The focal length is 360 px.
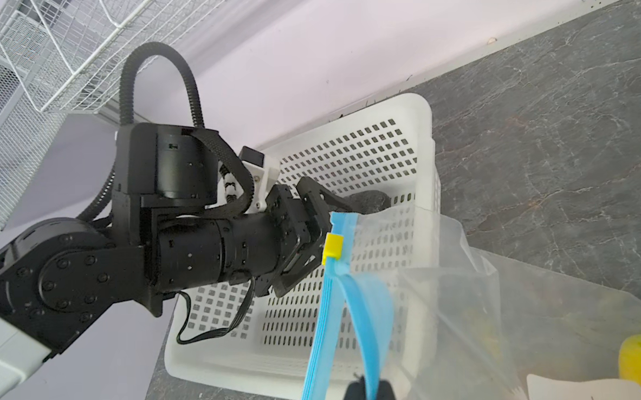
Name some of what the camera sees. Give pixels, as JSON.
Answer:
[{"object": "little yellow slider", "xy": [332, 247]}, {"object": "blue zipper", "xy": [319, 360]}]

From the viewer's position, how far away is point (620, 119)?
0.985 ft

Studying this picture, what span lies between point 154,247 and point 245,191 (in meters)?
0.08

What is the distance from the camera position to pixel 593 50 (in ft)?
1.13

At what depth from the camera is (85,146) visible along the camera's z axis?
73.2 centimetres

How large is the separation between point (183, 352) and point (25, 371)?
237mm

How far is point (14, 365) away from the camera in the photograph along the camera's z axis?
0.24 metres

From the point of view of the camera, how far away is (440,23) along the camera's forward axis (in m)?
0.46

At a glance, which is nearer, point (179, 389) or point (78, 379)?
point (179, 389)

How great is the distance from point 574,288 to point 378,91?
397 mm

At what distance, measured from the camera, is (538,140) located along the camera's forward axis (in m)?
0.35

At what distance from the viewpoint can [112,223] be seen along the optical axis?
0.946 feet

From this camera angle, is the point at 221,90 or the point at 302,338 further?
the point at 221,90

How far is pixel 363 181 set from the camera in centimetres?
45.2

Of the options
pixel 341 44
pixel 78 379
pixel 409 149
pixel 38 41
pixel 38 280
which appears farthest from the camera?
pixel 78 379

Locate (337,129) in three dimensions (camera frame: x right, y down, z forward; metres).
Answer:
(0.022, -0.074, 0.405)

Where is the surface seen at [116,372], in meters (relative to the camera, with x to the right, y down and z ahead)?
(-0.347, 0.281, 0.693)

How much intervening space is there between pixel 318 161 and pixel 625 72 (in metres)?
0.33
